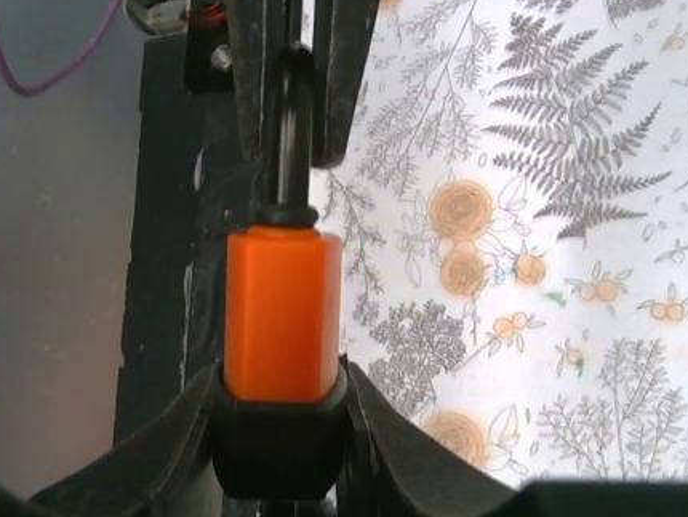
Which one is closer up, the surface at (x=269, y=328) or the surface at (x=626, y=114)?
the surface at (x=269, y=328)

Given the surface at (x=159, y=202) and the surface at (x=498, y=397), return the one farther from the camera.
the surface at (x=159, y=202)

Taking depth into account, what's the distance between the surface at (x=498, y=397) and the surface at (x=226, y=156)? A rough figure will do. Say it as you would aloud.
ten inches

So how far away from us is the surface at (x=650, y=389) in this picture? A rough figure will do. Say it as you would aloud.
fourteen inches

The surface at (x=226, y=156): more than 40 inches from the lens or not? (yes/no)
no

